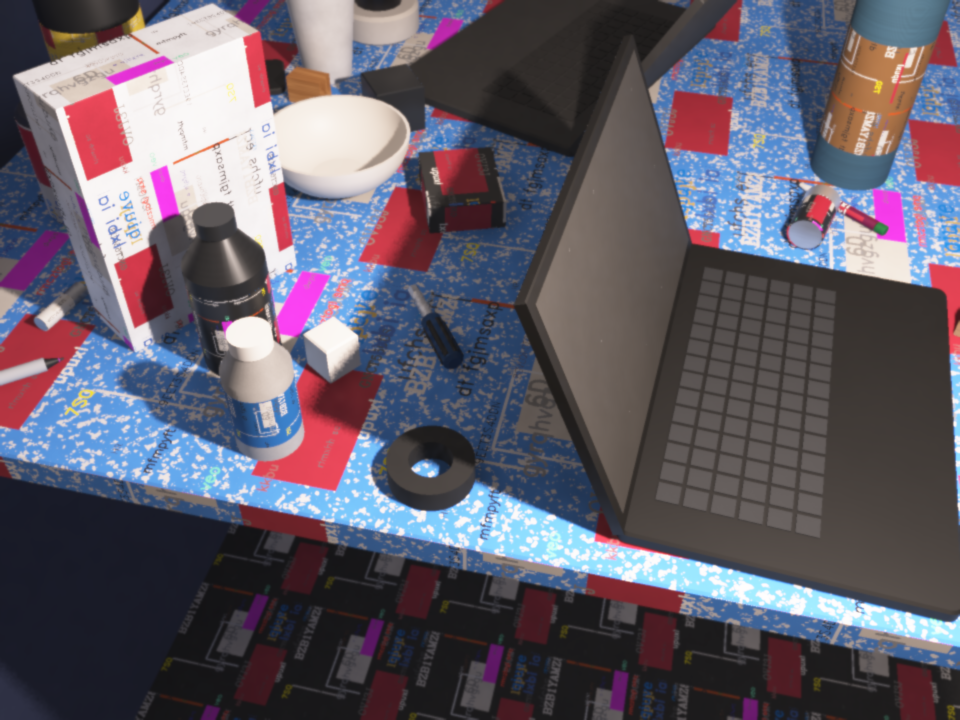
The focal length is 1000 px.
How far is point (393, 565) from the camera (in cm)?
176.1
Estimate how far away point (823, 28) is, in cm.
121.5
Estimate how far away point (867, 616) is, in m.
0.642
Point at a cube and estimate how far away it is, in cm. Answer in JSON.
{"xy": [397, 92], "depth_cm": 100.3}
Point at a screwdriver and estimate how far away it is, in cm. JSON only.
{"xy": [437, 332], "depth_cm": 80.1}
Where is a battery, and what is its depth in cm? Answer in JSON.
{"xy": [813, 217], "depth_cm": 88.9}
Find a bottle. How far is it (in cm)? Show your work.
Position in the image: (225, 279)
Endpoints: (188, 295), (269, 275)
Apparent span = sqrt((269 - 188)^2 + (295 - 275)^2) = 83 px
True span: about 6.1 cm
Depth = focal length * true span / apparent span = 1000 * 6.1 / 83 = 73.5 cm
